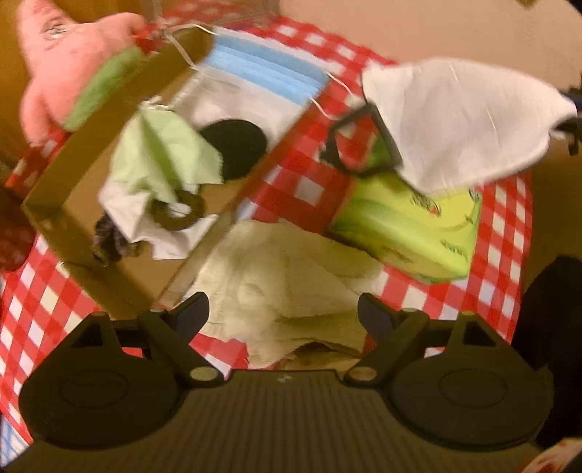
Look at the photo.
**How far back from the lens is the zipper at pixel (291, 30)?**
I can't tell, because I don't see any zipper.

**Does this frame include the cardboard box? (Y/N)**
Y

